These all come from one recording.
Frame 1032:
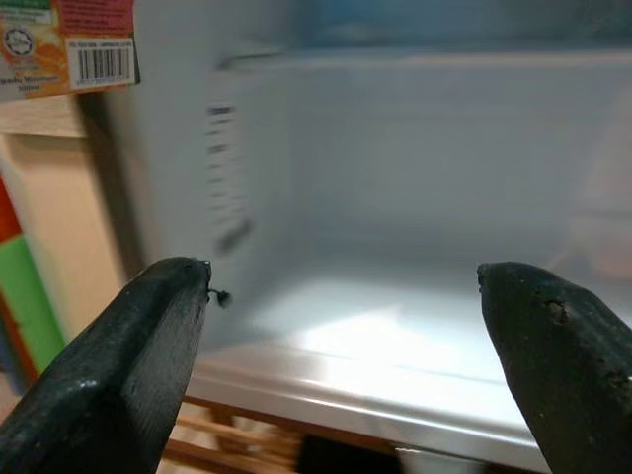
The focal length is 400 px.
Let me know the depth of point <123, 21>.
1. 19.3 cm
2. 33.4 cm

1.

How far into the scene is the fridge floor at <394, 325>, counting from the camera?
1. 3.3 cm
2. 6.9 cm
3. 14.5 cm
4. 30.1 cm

4.

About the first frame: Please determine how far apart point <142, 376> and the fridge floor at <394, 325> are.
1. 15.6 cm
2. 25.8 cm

2.

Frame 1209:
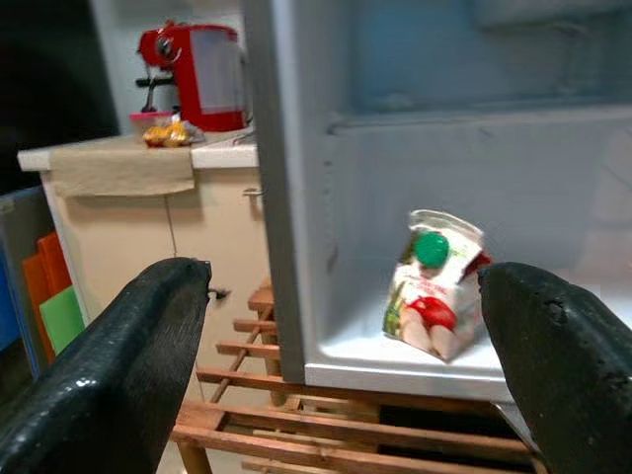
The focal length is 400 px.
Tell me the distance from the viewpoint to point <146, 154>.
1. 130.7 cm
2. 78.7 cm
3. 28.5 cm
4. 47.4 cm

2.

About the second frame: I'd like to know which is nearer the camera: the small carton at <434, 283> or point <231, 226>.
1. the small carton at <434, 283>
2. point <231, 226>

1.

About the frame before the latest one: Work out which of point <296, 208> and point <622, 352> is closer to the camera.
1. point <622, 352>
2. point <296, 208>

1.

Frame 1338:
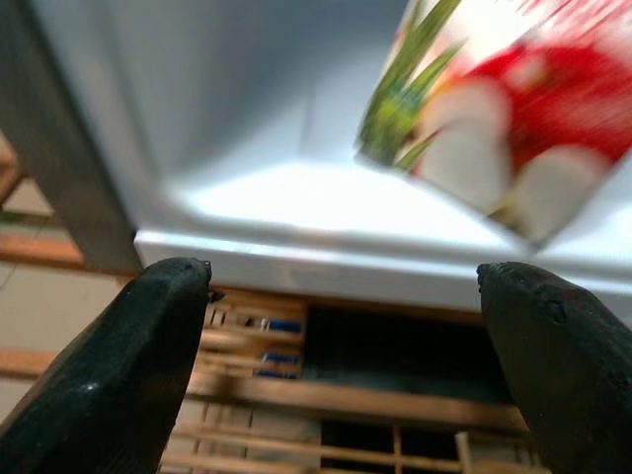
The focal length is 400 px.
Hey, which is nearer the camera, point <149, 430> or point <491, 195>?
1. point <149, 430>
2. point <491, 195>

1.

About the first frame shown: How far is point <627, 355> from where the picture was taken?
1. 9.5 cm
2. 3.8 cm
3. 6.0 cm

3.

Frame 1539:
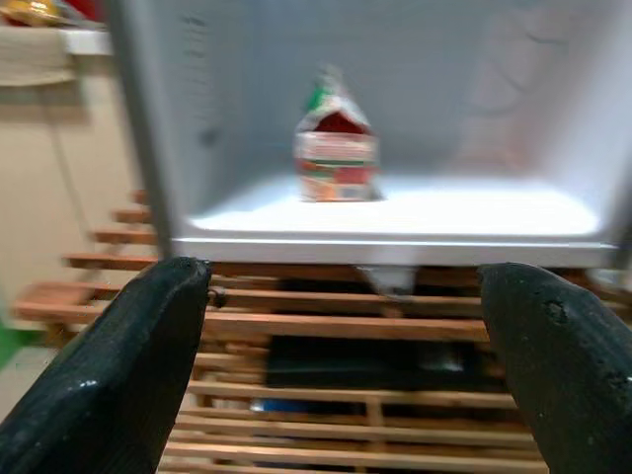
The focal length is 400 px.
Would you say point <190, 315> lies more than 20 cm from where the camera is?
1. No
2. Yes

1.

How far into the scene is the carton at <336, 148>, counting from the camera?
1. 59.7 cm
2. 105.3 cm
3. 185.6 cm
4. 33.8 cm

4.

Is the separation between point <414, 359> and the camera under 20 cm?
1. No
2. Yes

1.

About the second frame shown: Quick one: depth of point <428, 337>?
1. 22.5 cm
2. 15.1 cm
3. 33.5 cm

3.

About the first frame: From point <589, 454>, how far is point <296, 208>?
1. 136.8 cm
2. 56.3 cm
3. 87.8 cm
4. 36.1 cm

4.

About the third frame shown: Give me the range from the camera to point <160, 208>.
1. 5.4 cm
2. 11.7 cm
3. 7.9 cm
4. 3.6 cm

2.

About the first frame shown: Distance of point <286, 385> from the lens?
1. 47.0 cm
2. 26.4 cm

2.

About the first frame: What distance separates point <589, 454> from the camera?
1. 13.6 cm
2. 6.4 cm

2.

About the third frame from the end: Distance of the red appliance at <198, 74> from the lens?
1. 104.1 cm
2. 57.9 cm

1.

